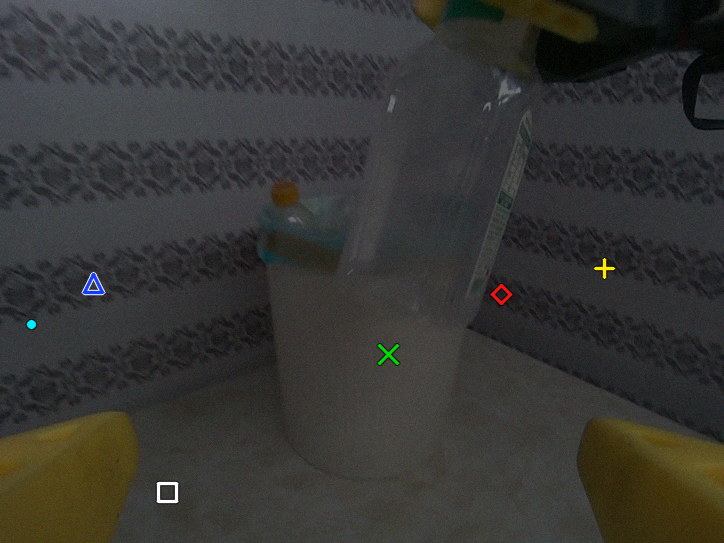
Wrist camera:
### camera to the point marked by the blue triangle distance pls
0.569 metres

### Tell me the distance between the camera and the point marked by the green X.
0.456 metres

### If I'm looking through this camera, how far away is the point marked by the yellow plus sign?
0.747 metres

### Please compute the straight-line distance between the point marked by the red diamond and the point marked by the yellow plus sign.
0.214 metres

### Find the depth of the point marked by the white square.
0.502 metres

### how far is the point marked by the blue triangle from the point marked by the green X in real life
0.395 metres

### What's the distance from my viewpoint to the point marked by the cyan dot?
0.535 metres

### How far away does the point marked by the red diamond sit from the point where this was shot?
0.917 metres

